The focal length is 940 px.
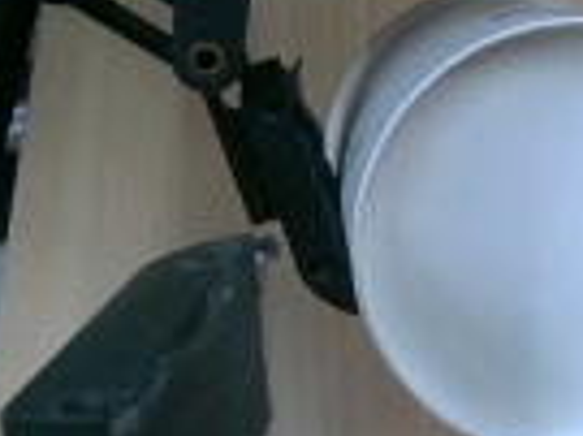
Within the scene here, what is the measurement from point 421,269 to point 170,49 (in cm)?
6.6

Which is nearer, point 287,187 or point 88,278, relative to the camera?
point 287,187

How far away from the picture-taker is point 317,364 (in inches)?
9.36

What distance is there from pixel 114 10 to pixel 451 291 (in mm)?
75

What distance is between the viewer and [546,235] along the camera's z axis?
93 mm

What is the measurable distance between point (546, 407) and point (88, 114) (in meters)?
0.250

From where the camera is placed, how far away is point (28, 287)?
288 mm

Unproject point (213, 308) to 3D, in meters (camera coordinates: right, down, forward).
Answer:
(-0.006, 0.008, 0.084)

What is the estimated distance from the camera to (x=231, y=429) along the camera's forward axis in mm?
84

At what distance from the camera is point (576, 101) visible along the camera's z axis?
0.298 feet

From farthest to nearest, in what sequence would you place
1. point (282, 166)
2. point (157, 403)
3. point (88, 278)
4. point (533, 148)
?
point (88, 278)
point (282, 166)
point (533, 148)
point (157, 403)

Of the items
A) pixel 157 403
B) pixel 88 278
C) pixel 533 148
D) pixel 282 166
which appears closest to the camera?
pixel 157 403

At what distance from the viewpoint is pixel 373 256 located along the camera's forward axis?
95 millimetres

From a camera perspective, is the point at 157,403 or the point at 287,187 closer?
the point at 157,403

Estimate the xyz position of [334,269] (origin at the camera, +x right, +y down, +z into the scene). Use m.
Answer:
(0.008, 0.009, 0.156)

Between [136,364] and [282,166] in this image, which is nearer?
[136,364]

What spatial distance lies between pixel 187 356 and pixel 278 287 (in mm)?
180

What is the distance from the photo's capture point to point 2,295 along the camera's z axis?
0.949 feet

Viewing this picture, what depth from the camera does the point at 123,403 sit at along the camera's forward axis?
0.069m

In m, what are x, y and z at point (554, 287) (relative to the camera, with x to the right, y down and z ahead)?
(0.027, 0.007, 0.094)

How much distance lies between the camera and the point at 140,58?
13.14 inches
